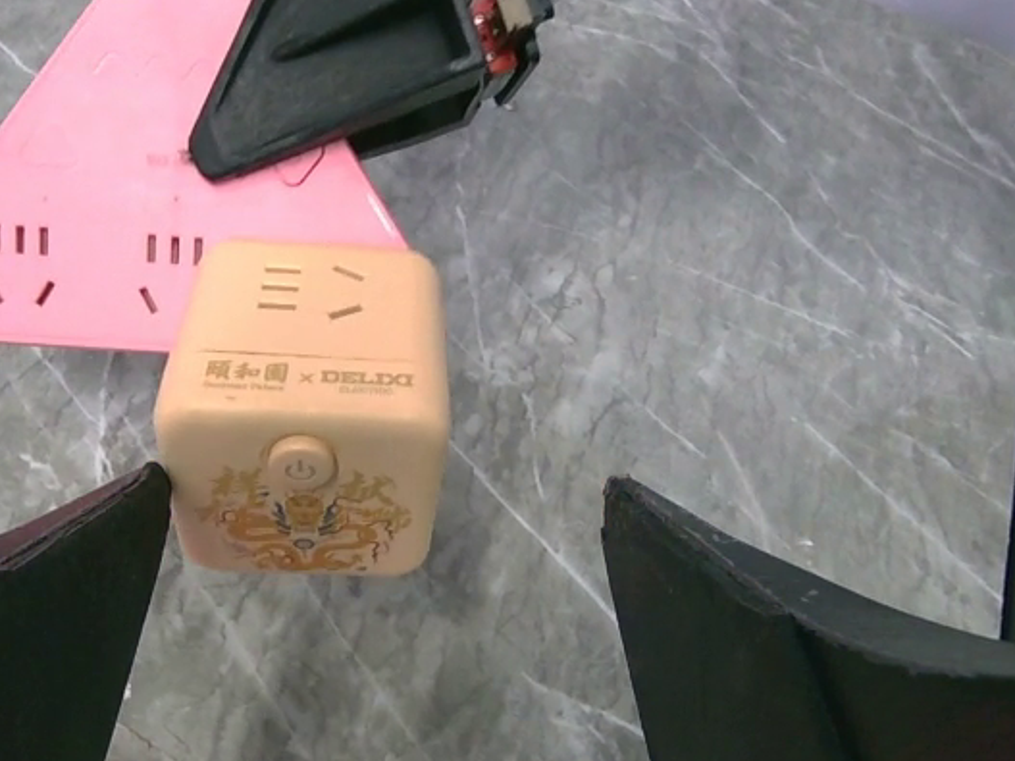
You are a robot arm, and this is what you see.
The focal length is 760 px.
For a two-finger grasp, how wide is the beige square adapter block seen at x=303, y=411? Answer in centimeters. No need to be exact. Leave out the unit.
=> 5
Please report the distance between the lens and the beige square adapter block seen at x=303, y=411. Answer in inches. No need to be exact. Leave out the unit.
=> 5
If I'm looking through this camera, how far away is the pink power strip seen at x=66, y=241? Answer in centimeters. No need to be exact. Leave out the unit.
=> 20
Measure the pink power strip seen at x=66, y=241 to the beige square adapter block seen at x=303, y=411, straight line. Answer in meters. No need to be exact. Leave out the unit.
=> 0.11
